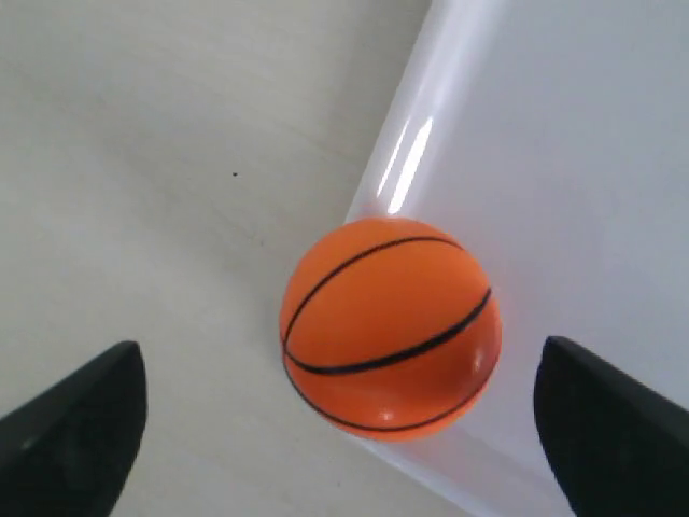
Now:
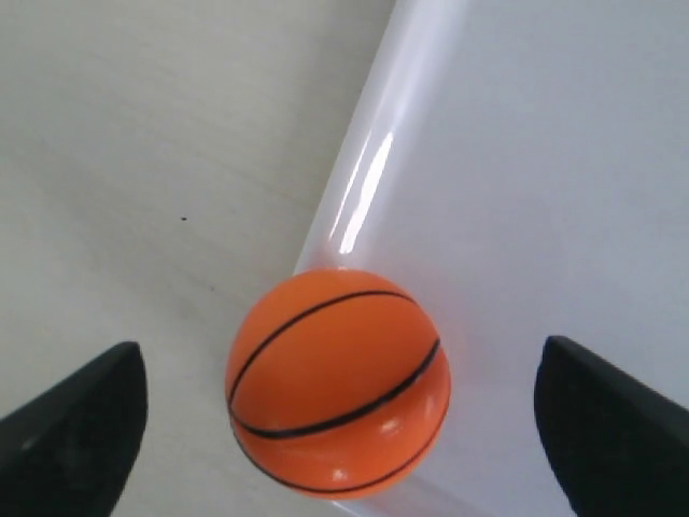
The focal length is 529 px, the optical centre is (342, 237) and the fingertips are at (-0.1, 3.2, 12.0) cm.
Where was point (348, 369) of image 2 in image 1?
[399, 312]
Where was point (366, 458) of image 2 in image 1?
[413, 400]
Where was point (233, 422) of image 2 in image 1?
[286, 360]
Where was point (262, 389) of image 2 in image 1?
[315, 328]
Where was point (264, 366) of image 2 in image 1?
[318, 306]
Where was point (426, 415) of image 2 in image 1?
[476, 362]
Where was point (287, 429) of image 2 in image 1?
[338, 366]
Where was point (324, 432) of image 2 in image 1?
[373, 371]
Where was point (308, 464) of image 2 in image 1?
[355, 401]
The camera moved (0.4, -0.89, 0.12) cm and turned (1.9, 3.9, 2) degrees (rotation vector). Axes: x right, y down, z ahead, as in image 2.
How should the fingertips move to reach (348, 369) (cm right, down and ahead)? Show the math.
Match in image 1: (399, 312)
Lens distortion: small
With the camera's turn undone = (399, 312) rotated by (-1.9, -3.9, -2) degrees = (366, 328)
Disparity in y = 328 − 369 = -41 px
Pixels from centre = 328 − 237 = 91 px
Depth = (focal length × move down − pixels from centre × move ahead) ÷ disparity = (529 × (-0.89) − 91 × 0.12) ÷ (-41) = (-470.81 − 10.92) ÷ (-41) = -481.73 ÷ (-41) = 11.7 cm
Right of the camera = (x − centre x) × depth ÷ focal length = (348 − 342) × 11.7 ÷ 529 = 0.1 cm
Down from the camera = (y − centre y) × depth ÷ focal length = (369 − 237) × 11.7 ÷ 529 = 2.9 cm
From the fingertips = (right, down, depth) − fingertips = (0.1, 2.9, 11.7) − (-0.1, 3.2, 12.0) = (0.2, -0.3, -0.3) cm
Between the fingers? yes
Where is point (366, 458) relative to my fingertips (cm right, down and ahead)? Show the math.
Match in image 1: (413, 400)
Lens distortion: small
With the camera's turn undone = (413, 400) rotated by (-1.9, -3.9, -2) degrees = (383, 416)
Disparity in y = 416 − 458 = -42 px
Pixels from centre = 416 − 237 = 179 px
Depth = (focal length × move down − pixels from centre × move ahead) ÷ disparity = (529 × (-0.89) − 179 × 0.12) ÷ (-42) = (-470.81 − 21.48) ÷ (-42) = -492.29 ÷ (-42) = 11.7 cm
Right of the camera = (x − centre x) × depth ÷ focal length = (366 − 342) × 11.7 ÷ 529 = 0.5 cm
Down from the camera = (y − centre y) × depth ÷ focal length = (458 − 237) × 11.7 ÷ 529 = 4.9 cm
From the fingertips = (right, down, depth) − fingertips = (0.5, 4.9, 11.7) − (-0.1, 3.2, 12.0) = (0.6, 1.7, -0.3) cm
Between the fingers? maybe
